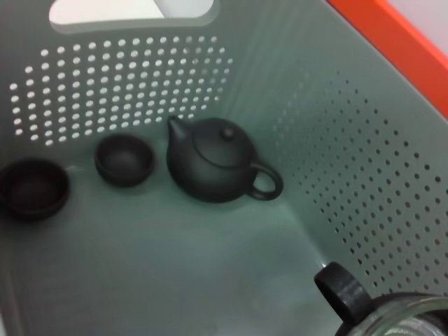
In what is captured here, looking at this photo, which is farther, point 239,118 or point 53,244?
point 239,118

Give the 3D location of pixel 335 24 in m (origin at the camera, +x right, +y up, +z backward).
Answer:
(0.076, 0.103, -0.301)

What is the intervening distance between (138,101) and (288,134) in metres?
0.13

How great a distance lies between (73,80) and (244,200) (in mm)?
178

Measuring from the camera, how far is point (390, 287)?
0.33 m

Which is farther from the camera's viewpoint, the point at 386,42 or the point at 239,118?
the point at 239,118

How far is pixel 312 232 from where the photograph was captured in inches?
14.99

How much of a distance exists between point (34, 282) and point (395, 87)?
0.27 m

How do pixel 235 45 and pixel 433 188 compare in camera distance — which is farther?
pixel 235 45

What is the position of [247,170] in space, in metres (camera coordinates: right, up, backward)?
(0.017, 0.000, -0.364)

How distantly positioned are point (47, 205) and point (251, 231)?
16.4 centimetres

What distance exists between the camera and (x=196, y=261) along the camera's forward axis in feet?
1.10

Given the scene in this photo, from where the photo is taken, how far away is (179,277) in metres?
0.32

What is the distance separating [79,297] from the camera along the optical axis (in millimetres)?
294

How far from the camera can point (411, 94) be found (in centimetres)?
27.0

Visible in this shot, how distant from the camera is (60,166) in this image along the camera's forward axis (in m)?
0.33

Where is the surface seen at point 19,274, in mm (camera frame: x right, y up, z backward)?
(-141, -70, -290)

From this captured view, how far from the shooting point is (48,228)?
1.033 feet

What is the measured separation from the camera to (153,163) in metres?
0.35

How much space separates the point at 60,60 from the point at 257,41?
15.2 centimetres

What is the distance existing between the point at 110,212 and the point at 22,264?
72mm
